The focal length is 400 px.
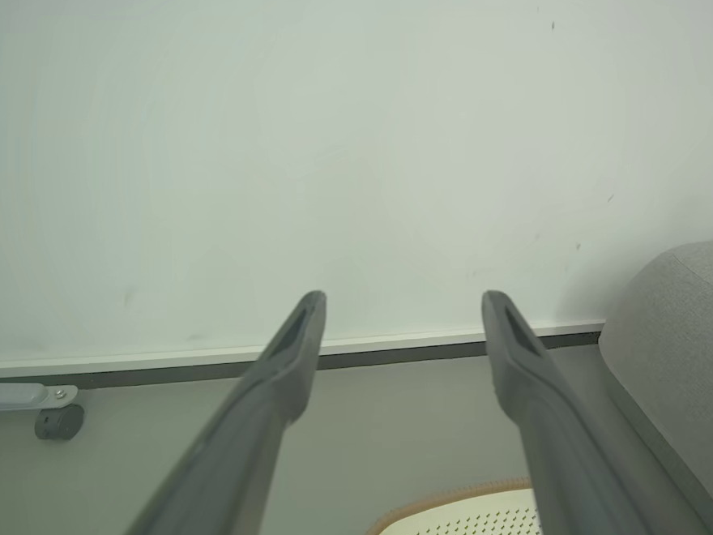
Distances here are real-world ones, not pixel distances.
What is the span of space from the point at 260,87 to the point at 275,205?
15.3cm

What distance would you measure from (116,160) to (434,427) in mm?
611

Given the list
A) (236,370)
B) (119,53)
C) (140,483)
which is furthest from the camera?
(236,370)

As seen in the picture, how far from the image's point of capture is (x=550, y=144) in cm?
57.3

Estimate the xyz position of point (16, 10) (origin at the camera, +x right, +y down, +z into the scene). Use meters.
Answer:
(-0.363, -0.275, 0.445)

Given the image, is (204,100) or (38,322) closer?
(204,100)

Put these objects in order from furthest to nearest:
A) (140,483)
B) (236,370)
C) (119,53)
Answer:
(236,370) > (140,483) > (119,53)

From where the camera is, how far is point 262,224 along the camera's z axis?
59.6cm

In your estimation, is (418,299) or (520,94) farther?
(418,299)

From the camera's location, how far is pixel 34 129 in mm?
505

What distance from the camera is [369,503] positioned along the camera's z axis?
0.540 meters

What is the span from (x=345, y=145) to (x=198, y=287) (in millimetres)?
315

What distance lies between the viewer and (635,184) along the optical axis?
24.35 inches

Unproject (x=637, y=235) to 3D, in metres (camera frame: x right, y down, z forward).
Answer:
(0.529, -0.063, 0.671)

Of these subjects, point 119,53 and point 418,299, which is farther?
point 418,299

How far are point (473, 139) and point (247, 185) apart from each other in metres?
0.327

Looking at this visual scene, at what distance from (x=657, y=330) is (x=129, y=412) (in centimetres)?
84.6

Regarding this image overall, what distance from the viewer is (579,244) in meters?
0.669

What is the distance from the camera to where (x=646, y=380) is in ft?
1.726

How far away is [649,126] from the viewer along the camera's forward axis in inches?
22.39

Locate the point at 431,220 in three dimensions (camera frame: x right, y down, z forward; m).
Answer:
(0.123, -0.075, 0.617)

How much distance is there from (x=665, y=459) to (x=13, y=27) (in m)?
0.997

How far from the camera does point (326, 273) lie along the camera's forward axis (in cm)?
64.7
